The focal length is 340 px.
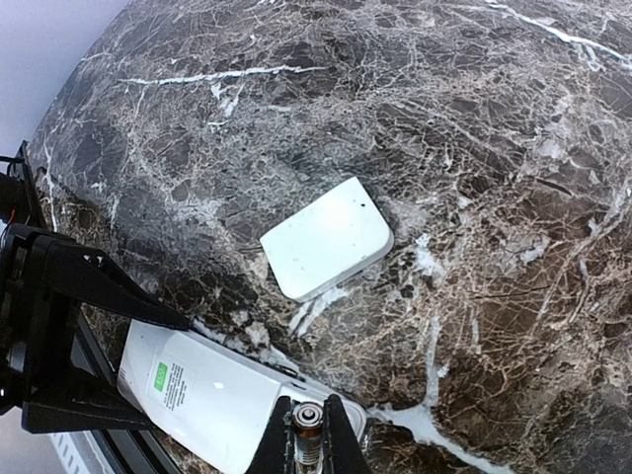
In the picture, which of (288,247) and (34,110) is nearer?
(288,247)

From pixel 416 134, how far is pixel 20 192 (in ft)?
1.621

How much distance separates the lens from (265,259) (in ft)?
0.550

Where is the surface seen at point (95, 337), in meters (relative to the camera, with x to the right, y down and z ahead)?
(-0.157, 0.074, 0.210)

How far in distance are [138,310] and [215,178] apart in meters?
0.093

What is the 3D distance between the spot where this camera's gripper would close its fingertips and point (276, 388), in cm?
3.7

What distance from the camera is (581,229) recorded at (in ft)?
0.360

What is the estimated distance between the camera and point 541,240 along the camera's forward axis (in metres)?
0.116

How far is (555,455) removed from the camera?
0.289 feet

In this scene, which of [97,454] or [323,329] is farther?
[97,454]

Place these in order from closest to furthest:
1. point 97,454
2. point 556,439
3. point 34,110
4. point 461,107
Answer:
point 556,439 < point 461,107 < point 97,454 < point 34,110

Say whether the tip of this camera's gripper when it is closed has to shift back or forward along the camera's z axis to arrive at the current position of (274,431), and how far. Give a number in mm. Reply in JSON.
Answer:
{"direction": "back", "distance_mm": 21}

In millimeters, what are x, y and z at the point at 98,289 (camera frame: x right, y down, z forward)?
(-97, 24, 136)

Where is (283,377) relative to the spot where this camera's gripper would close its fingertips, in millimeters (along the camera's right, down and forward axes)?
(-10, 8, 42)

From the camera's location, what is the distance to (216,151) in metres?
0.207

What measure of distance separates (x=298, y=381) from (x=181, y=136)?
18.7cm

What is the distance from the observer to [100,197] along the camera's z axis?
25.8cm

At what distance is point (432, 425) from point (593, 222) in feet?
0.355

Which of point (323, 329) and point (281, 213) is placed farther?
point (281, 213)

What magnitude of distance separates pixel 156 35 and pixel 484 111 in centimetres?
36.7

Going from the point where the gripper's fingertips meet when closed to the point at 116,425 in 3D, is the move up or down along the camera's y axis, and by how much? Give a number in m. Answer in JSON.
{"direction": "down", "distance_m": 0.045}

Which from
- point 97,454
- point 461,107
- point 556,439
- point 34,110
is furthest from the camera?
point 34,110

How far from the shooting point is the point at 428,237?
138mm

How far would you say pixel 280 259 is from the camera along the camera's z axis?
0.499 feet

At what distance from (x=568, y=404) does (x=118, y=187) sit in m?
0.319

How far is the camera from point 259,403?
0.128 metres

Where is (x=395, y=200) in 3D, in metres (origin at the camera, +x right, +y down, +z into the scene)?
(0.040, -0.017, 0.149)
